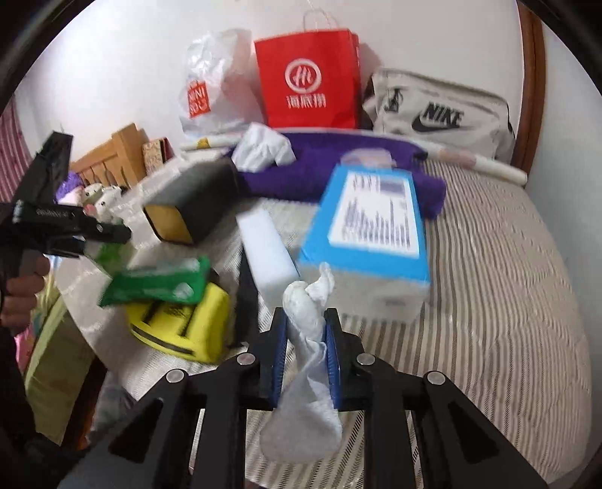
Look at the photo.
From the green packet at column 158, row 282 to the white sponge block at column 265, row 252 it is 11.3 cm.
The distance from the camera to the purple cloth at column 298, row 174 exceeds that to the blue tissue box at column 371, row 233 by 12.6 cm.
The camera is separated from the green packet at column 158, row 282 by 18.5 cm.
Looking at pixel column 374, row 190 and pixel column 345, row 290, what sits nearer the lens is pixel column 345, row 290.
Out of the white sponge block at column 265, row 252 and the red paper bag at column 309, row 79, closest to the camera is the white sponge block.
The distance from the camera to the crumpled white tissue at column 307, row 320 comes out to 10.9 cm.
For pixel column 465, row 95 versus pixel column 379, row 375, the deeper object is pixel column 465, row 95.
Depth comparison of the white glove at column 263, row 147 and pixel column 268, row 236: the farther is the white glove at column 263, row 147.
